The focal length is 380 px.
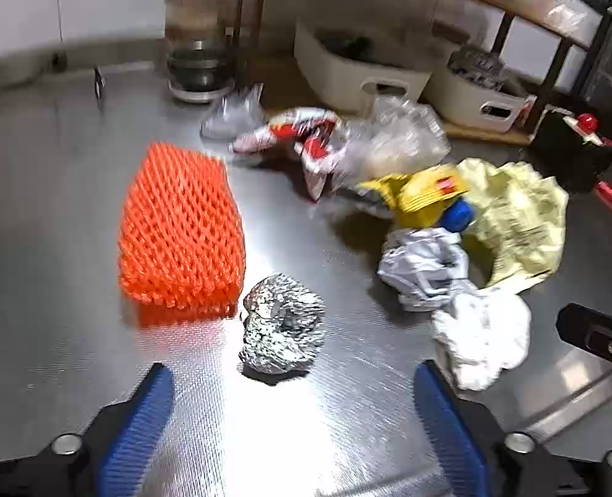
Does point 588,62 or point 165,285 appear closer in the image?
point 165,285

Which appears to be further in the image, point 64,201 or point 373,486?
point 64,201

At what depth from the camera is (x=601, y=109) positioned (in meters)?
0.636

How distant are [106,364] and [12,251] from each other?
13.3 cm

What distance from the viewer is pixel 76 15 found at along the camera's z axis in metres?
0.401

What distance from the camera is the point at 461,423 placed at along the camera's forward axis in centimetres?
8.0

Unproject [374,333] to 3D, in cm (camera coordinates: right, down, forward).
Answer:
(4.4, 5.4, 23.8)

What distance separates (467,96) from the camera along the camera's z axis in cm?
43.7

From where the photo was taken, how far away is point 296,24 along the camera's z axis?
0.473 m

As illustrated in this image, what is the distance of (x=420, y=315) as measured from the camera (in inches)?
10.01

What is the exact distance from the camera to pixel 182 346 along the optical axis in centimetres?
21.0

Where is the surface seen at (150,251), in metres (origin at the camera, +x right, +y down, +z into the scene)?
(-0.089, 0.001, 0.207)

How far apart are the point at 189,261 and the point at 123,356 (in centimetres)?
6.9

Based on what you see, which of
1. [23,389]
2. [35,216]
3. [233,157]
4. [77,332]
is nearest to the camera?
[23,389]

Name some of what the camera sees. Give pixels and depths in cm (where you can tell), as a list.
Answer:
- orange foam net [181,228]
- foil ball [283,324]: 20.3 cm

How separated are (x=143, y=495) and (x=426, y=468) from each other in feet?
0.501

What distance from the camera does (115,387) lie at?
7.26 inches
